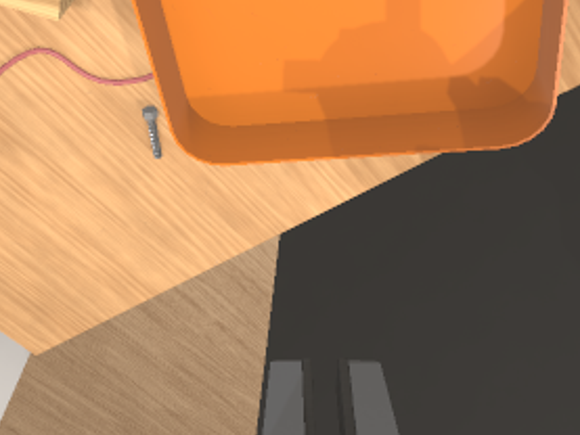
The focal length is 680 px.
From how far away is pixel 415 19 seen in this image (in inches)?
15.42

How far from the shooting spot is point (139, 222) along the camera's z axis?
0.527 meters

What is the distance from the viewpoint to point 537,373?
0.708m

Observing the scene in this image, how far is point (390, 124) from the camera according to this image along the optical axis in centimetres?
43.1

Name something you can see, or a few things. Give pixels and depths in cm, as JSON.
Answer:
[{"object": "bolt", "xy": [153, 134], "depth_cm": 45.8}]

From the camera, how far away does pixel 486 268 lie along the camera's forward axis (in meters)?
0.834

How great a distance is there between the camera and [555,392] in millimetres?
683

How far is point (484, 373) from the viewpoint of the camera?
2.448 feet
